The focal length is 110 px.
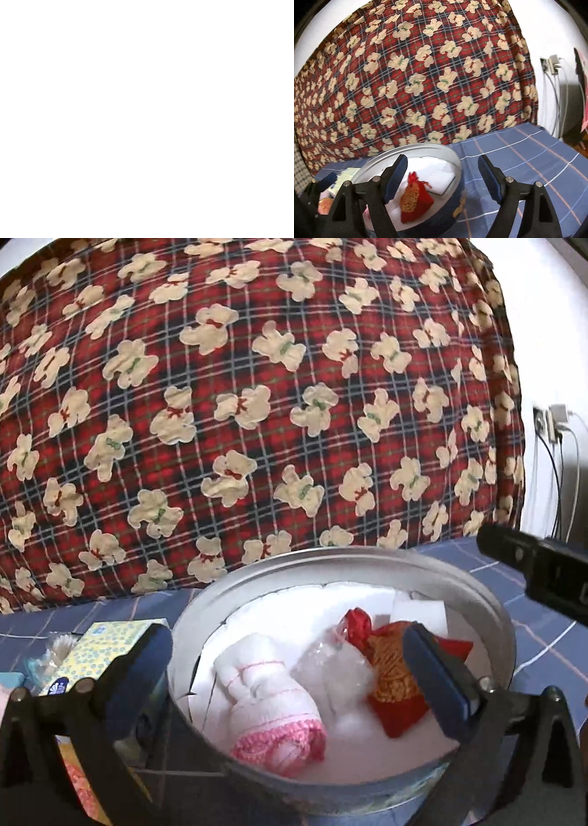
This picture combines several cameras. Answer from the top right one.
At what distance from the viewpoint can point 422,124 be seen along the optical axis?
15.72 inches

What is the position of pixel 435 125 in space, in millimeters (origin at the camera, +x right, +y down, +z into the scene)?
(-25, -2, 405)

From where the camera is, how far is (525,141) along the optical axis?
291 millimetres

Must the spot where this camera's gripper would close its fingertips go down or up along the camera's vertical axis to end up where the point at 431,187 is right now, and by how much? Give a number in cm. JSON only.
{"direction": "down", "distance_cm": 8.2}

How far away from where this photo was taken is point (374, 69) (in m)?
0.303

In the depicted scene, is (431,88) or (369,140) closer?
(431,88)

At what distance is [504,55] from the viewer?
0.329m

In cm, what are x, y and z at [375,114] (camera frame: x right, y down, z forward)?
(-24.1, -4.3, 35.9)

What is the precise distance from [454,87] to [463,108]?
81 millimetres

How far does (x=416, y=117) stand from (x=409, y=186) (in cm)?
25.0

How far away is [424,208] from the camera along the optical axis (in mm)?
142

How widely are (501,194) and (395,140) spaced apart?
414mm

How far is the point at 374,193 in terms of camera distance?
0.182 ft

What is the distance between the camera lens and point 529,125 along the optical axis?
36.5 cm

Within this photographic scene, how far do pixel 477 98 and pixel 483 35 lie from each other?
24.8 centimetres

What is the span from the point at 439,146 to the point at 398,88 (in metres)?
0.235

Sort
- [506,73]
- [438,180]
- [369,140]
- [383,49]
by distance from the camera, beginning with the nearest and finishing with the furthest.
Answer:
[438,180], [383,49], [506,73], [369,140]

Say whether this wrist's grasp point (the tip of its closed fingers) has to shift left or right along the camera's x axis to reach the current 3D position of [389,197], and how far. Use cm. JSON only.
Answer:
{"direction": "left", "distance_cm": 4.0}

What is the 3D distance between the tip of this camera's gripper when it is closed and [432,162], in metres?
0.191

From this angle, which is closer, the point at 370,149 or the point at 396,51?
the point at 396,51

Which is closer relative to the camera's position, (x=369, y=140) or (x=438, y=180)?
(x=438, y=180)

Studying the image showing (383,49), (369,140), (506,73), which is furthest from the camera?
(369,140)

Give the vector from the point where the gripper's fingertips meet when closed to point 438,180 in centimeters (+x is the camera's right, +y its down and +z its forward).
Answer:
(-0.9, 7.2, 7.6)

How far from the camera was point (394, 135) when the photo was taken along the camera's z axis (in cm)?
39.9

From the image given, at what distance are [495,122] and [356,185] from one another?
0.448 m

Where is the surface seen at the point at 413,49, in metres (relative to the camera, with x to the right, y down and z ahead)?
(-0.099, -0.259, 0.306)

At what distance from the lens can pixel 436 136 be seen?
0.420m
